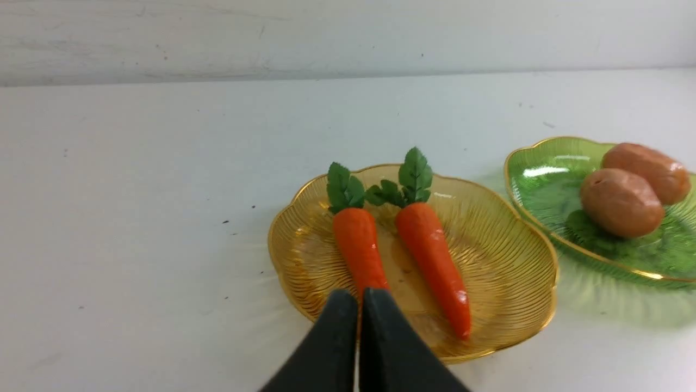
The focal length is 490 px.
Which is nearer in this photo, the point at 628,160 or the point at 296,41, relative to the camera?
the point at 628,160

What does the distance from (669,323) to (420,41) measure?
21.23 inches

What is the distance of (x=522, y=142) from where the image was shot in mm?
707

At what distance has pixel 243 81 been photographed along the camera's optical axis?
76.6cm

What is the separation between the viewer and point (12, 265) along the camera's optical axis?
432 mm

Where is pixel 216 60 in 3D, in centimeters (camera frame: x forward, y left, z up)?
(71.8, 19.5, 20.7)

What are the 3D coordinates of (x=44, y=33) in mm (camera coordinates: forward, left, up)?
(626, 388, 214)

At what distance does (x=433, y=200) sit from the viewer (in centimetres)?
51.4

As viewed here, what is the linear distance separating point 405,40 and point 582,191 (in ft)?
1.268

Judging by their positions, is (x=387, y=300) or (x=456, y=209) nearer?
(x=387, y=300)

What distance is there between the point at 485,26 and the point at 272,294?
612 millimetres

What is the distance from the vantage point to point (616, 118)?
80.4 cm

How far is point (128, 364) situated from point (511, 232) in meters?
0.357

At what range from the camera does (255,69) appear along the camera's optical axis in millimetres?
745

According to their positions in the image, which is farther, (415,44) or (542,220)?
(415,44)

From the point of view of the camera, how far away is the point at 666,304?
0.476 metres

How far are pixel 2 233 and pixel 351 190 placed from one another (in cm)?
32.9

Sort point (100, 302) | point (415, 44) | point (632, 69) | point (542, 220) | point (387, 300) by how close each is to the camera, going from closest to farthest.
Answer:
point (387, 300), point (100, 302), point (542, 220), point (415, 44), point (632, 69)

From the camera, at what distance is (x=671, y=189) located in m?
0.527

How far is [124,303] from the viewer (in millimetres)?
413

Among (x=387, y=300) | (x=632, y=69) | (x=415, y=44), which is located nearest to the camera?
(x=387, y=300)

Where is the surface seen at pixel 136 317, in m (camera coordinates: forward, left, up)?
(0.403, 0.175, -0.094)

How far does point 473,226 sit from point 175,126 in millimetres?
399
